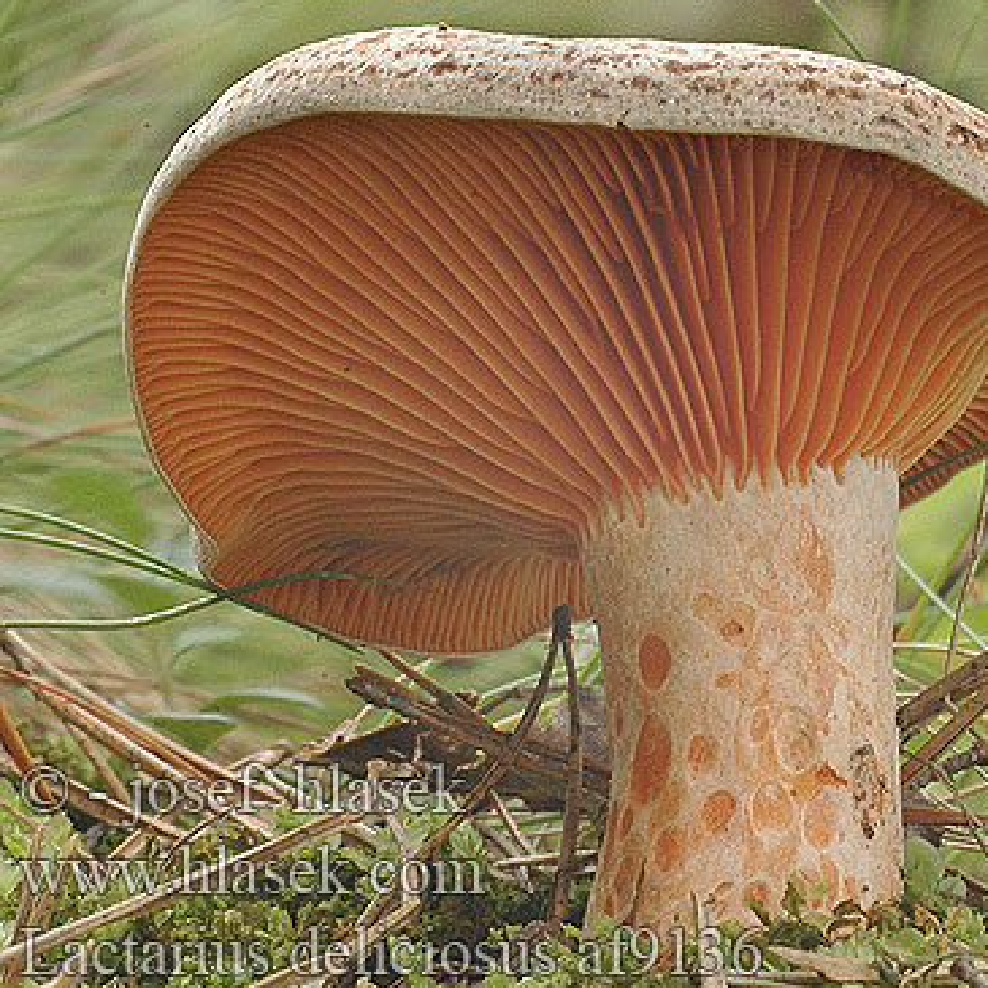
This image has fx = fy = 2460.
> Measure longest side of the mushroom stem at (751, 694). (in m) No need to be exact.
0.04 meters
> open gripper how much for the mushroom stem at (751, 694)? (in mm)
24 millimeters
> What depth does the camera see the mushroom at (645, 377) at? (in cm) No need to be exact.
21 centimeters
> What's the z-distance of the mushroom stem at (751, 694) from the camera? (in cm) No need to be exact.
21 centimeters
